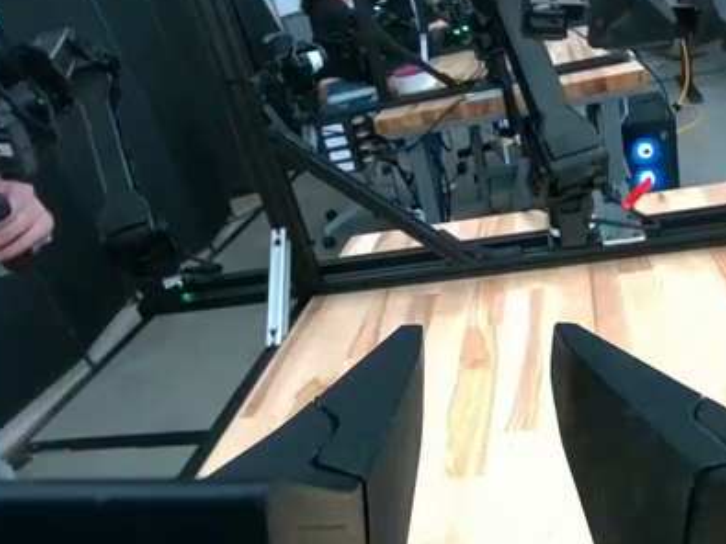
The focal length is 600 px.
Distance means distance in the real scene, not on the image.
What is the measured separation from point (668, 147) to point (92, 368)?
9.186ft

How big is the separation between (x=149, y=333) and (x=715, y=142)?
3349mm

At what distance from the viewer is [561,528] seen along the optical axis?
41.0 centimetres

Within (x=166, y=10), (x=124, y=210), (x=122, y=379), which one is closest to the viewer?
(x=124, y=210)

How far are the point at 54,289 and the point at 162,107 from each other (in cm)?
128.8

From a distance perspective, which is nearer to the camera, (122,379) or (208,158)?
(122,379)

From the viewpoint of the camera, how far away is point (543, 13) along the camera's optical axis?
1.238 feet

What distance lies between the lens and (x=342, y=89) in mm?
2067

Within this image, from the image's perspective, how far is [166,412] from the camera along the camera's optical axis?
253.9cm

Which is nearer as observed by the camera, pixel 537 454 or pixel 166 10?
pixel 537 454

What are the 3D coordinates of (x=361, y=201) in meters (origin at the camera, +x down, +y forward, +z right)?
(-0.091, 0.775, 0.000)

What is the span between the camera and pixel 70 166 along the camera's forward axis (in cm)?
323.3

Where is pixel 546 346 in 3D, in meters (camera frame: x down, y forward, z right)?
(0.077, 0.598, 0.190)

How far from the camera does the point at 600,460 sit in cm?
8.1

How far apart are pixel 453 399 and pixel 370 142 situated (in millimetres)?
1580

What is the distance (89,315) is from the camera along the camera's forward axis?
3218 millimetres

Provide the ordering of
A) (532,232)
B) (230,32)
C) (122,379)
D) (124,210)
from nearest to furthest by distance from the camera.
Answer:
(230,32), (532,232), (124,210), (122,379)

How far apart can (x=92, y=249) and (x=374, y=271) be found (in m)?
2.83

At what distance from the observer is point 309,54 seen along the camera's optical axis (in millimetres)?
1804

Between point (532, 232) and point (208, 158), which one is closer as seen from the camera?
point (532, 232)

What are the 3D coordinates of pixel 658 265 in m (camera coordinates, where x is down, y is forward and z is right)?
(-0.008, 0.667, 0.350)

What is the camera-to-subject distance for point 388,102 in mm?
2022
